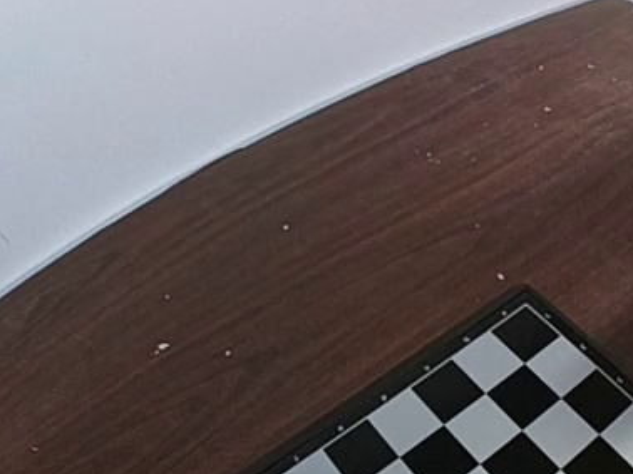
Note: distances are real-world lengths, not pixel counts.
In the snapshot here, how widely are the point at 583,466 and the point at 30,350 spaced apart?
1.401 ft

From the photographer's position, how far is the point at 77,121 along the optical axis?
48.4 centimetres

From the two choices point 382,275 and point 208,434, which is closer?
point 208,434

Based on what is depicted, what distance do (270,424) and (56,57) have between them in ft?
1.16

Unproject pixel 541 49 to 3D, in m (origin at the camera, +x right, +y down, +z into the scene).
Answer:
(0.256, -0.229, 0.607)

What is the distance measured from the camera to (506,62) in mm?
594

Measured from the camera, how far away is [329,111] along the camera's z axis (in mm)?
582

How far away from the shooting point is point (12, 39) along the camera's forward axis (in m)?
0.41

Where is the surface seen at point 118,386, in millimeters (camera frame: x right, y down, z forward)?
(-148, 104, 389)

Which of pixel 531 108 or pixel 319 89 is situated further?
pixel 319 89

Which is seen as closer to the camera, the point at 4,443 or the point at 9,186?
the point at 4,443

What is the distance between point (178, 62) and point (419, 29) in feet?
0.94

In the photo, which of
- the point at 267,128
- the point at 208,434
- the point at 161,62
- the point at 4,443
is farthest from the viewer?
the point at 267,128

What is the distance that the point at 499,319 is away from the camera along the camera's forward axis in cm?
33.9

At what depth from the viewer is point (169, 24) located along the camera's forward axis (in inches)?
19.00

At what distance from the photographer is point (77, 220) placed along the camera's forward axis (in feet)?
1.75

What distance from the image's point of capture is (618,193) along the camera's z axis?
16.42 inches

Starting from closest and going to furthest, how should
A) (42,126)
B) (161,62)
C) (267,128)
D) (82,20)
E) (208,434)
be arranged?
(208,434) < (82,20) < (42,126) < (161,62) < (267,128)

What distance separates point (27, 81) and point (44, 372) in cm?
24.2

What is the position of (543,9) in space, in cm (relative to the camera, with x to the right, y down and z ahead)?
(29.9, -32.5, 69.6)

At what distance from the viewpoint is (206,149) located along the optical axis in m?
0.57

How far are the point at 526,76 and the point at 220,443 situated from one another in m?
0.48

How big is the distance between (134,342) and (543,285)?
1.003 ft
